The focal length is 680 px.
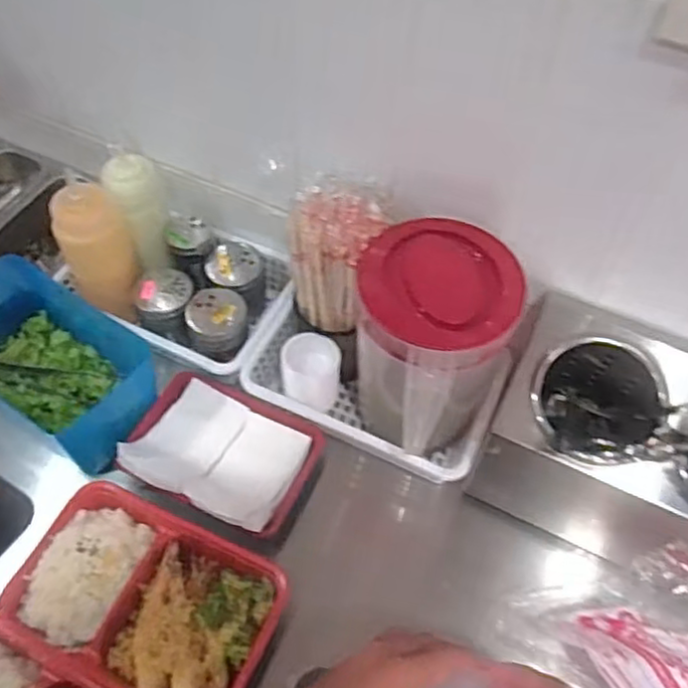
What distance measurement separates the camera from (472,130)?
54.8 cm

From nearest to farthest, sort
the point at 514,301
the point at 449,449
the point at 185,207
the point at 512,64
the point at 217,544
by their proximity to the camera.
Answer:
1. the point at 512,64
2. the point at 514,301
3. the point at 217,544
4. the point at 449,449
5. the point at 185,207

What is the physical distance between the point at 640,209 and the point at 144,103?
0.509 meters

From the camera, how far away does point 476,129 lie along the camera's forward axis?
54.6cm

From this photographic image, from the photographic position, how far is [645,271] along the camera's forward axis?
1.874ft

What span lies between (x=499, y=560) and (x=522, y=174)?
398 mm

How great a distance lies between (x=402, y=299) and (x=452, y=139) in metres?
0.140

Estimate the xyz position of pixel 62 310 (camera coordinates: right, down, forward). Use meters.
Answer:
(-0.306, -0.036, 0.740)

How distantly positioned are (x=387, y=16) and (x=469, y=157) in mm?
130

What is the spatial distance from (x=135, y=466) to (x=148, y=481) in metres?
0.019

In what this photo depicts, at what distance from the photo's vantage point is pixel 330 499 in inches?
34.16

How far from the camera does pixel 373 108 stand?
0.579 meters

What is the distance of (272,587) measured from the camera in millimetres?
597

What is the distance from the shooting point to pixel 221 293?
71.9 cm

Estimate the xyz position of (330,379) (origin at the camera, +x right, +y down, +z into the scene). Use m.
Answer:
(-0.014, 0.036, 0.705)

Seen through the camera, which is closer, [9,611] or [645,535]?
[9,611]

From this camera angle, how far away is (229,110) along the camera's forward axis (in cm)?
67.8

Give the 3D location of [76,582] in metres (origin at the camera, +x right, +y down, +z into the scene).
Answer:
(-0.229, 0.204, 0.586)

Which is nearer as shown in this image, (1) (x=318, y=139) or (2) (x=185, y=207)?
(1) (x=318, y=139)

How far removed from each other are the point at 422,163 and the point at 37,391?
0.454m

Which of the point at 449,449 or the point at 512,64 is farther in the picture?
the point at 449,449

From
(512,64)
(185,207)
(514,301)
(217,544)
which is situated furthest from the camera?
(185,207)

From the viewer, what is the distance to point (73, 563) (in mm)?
591
